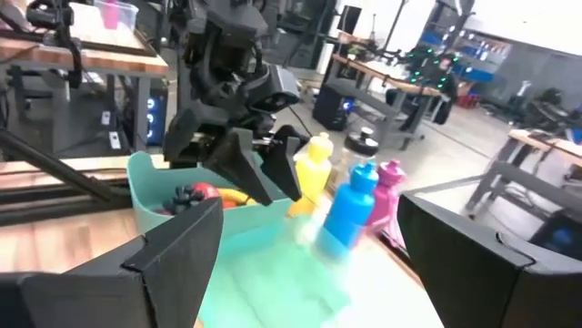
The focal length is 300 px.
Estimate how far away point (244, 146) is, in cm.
29.3
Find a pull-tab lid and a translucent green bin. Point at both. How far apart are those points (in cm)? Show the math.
Pull-tab lid: pixel (360, 144), depth ≈ 57.0 cm
Translucent green bin: pixel (155, 182), depth ≈ 53.9 cm
Gap in the image plane ≈ 39.0 cm
Depth gap = 57.0 - 53.9 = 3.1 cm
Straight-line distance = √(gap in the image plane² + depth gap²) = √(39.0² + 3.1²) = 39.1 cm
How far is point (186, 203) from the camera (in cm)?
47.7
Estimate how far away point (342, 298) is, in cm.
50.3
